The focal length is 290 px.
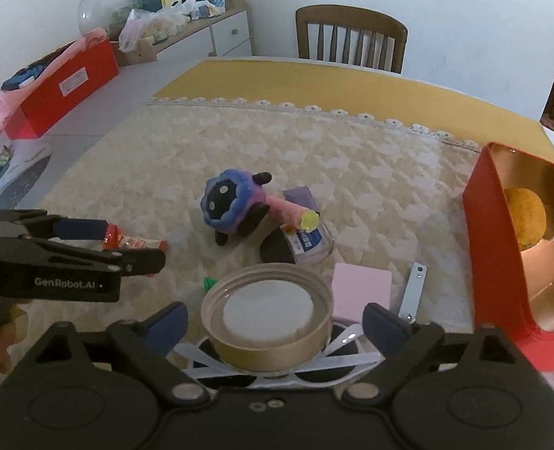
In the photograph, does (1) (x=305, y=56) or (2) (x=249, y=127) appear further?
(1) (x=305, y=56)

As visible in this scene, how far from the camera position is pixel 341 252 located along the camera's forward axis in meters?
0.225

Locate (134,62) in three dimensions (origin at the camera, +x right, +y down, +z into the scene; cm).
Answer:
(-36.9, -42.7, 62.8)

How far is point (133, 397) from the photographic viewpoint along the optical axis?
1.92 inches

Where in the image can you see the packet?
(136, 244)

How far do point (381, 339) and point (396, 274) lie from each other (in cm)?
11.7

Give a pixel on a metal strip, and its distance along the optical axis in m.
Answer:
(413, 288), 0.192 m

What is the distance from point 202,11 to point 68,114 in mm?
638

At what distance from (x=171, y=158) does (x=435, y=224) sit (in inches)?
11.19

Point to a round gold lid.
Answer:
(267, 316)

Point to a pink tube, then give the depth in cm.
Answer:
[289,212], 21.6 cm

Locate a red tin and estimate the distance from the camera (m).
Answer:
(495, 264), 0.164 m

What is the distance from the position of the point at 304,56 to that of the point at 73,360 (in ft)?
4.096

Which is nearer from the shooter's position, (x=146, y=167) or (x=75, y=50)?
(x=146, y=167)

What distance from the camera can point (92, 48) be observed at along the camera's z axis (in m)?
0.493

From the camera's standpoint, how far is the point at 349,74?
17.24 inches

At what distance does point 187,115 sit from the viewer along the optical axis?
38.7cm

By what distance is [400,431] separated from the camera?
0.135ft

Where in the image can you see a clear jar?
(307, 244)

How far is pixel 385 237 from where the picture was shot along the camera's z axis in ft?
0.757

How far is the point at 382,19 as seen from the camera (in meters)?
0.758

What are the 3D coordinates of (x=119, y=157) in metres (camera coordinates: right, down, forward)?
(-0.203, -0.088, 0.339)

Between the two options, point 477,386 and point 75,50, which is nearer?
point 477,386
